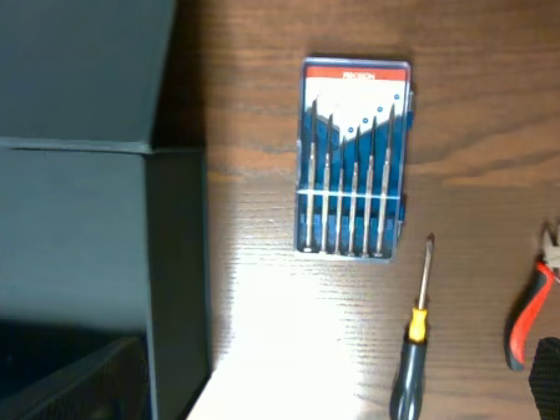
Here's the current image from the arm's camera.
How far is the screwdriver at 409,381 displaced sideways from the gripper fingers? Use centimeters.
right: 5.3 centimeters
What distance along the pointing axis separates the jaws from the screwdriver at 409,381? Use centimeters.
about 14.7 centimeters
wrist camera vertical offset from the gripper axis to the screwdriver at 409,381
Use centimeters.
down: 15.6 centimeters
